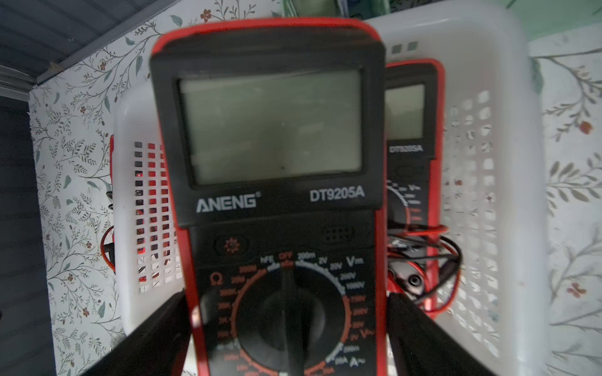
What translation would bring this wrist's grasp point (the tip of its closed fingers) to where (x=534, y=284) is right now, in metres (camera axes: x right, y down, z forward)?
(0.139, 0.003, 0.026)

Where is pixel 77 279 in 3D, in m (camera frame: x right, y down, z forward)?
(-0.430, 0.179, 0.424)

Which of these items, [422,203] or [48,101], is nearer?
[422,203]

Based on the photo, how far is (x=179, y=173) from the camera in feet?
0.232

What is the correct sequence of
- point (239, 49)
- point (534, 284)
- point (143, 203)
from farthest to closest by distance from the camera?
point (143, 203), point (534, 284), point (239, 49)

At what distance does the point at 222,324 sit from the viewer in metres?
0.078

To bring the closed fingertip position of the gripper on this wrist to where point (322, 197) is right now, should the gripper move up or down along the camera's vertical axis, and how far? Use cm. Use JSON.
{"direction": "up", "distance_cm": 4.6}

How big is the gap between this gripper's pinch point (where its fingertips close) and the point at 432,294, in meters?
0.118

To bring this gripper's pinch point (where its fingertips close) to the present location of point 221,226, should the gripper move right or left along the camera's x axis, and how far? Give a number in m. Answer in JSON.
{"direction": "left", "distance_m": 0.025}

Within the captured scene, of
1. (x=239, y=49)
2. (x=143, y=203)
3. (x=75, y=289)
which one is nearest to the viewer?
(x=239, y=49)

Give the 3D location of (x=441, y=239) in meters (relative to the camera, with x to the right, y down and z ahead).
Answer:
(0.112, 0.039, 0.157)

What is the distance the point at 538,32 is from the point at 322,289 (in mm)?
307

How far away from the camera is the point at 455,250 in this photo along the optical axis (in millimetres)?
167

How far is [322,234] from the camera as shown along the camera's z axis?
0.247ft

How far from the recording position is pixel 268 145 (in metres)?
0.071

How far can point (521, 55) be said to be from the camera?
12.4 cm

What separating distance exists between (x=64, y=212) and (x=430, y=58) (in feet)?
2.146

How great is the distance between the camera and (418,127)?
0.149 meters

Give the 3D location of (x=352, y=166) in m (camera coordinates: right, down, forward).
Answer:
(0.021, -0.006, 0.072)

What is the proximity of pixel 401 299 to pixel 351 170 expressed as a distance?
4.7 cm

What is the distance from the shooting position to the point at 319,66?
0.066 meters

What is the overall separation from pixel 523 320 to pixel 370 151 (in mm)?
151

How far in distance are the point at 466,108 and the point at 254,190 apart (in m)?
0.171

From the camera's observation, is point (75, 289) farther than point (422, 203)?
Yes

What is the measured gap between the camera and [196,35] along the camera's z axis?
71 millimetres
